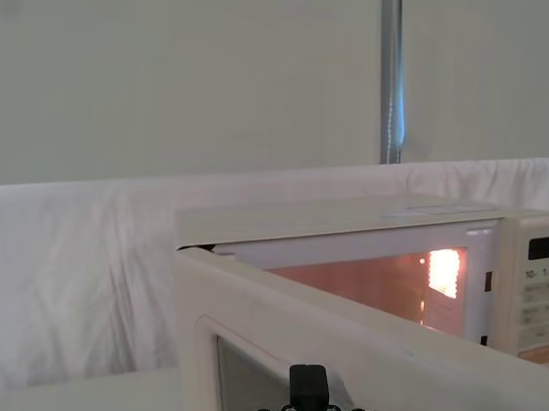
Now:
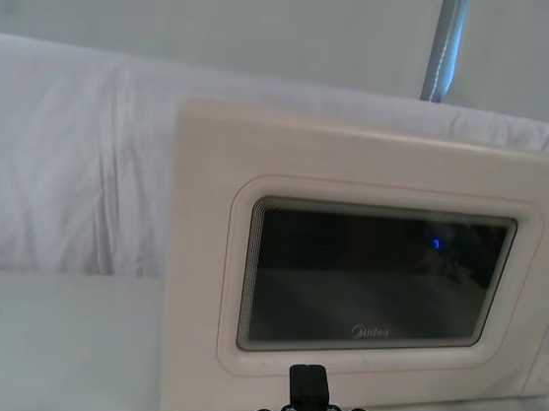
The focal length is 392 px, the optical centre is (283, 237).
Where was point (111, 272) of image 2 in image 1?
[133, 368]
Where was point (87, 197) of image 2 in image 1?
[103, 305]
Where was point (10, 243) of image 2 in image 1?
[40, 359]
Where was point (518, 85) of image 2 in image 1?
[463, 125]
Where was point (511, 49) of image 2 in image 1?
[448, 98]
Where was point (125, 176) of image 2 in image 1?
[134, 281]
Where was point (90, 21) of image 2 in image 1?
[82, 148]
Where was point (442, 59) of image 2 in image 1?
[391, 118]
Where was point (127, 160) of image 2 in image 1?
[134, 266]
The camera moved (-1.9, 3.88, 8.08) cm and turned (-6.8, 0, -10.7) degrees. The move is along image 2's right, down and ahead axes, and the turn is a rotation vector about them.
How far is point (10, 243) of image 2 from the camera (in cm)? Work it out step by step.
Same point in image 1: (40, 359)
Lens distortion: small
Without the rotation = (40, 359) rotated by (6.8, 0, 10.7) degrees = (32, 264)
Shift in x = 32 − 10 = 22 px
Pixels from centre = 32 − 283 = -251 px
Depth = (focal length × move right − pixels from centre × move ahead) ÷ shift = (392 × (-1.9) − (-251) × 8.08) ÷ 22 = (-744.8 − (-2028.08)) ÷ 22 = 1283.28 ÷ 22 = 58.3 cm
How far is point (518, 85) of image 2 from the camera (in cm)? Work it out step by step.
Same point in image 1: (463, 125)
Lens distortion: small
Without the rotation = (463, 125) rotated by (6.8, 0, 10.7) degrees = (492, 110)
Shift in x = 492 − 518 = -26 px
Pixels from centre = 492 − 283 = 209 px
Depth = (focal length × move right − pixels from centre × move ahead) ÷ shift = (392 × (-1.9) − 209 × 8.08) ÷ (-26) = (-744.8 − 1688.72) ÷ (-26) = -2433.52 ÷ (-26) = 93.6 cm
